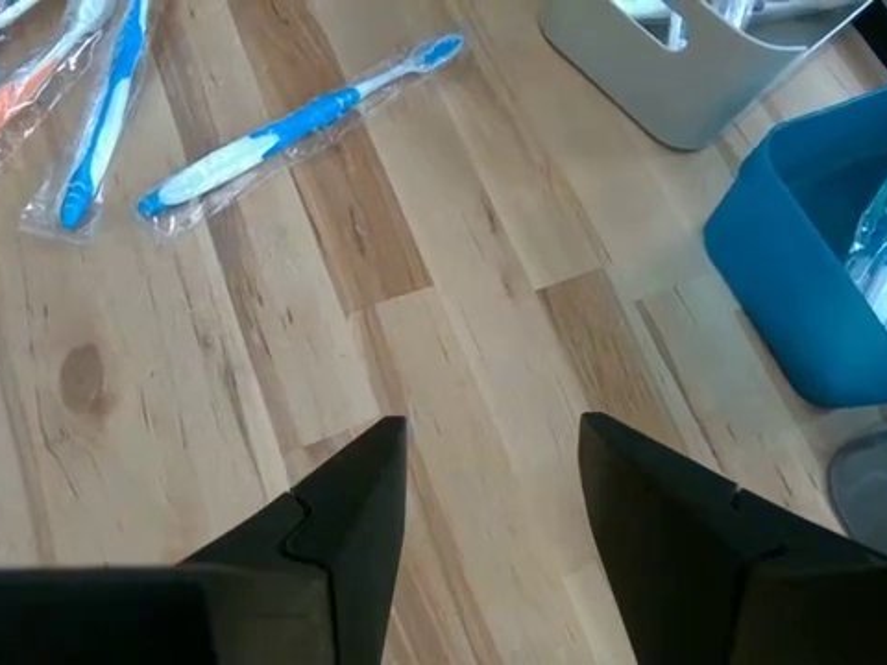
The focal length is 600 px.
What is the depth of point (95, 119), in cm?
27.9
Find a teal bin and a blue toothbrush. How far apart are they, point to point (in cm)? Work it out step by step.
Teal bin: pixel (808, 263), depth: about 24.2 cm
Blue toothbrush: pixel (296, 126), depth: about 28.8 cm
Offset in the image plane: about 23.1 cm
Depth offset = 28.8 - 24.2 = 4.6 cm
Total distance = sqrt(offset in the image plane^2 + depth offset^2) = sqrt(23.1^2 + 4.6^2) = 23.6 cm
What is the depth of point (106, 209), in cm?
26.8
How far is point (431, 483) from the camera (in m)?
0.24
